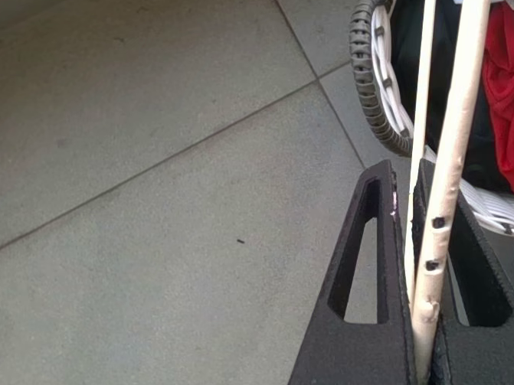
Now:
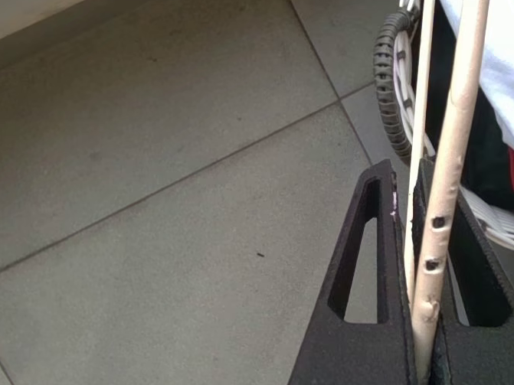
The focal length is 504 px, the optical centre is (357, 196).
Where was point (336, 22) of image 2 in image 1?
out of view
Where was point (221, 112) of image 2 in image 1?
[194, 94]
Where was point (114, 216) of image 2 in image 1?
[85, 205]
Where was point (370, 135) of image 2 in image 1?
[350, 115]
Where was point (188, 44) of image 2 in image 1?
[156, 23]
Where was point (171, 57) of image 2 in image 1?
[138, 36]
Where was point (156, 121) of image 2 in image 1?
[126, 105]
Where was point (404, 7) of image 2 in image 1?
out of view
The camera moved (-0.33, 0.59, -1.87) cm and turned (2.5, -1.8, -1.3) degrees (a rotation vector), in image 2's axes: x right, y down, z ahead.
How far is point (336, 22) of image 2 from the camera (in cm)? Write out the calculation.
Same point in image 1: out of view, so can't triangulate
Depth ≈ 71.0 cm
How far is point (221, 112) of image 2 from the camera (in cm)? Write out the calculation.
Same point in image 1: (194, 94)
Lens distortion: small
With the camera's turn undone = (194, 94) rotated by (-2.5, 1.8, 1.3) degrees = (215, 114)
Disparity in x = 215 − 221 = -6 px, too small to triangulate
Depth ≈ 70.3 cm
